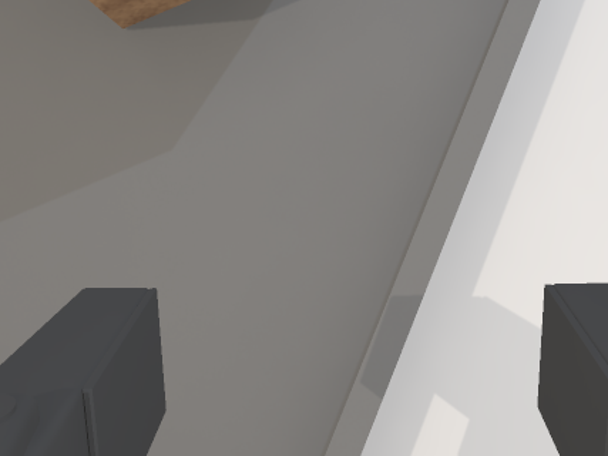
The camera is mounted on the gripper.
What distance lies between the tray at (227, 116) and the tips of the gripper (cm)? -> 9.0 cm.
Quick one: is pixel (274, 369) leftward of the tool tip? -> Yes.
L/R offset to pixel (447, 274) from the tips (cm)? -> 2.4 cm to the right.
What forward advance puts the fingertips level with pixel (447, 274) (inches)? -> 2.4 in.
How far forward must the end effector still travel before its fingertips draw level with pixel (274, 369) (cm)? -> 5.3 cm.
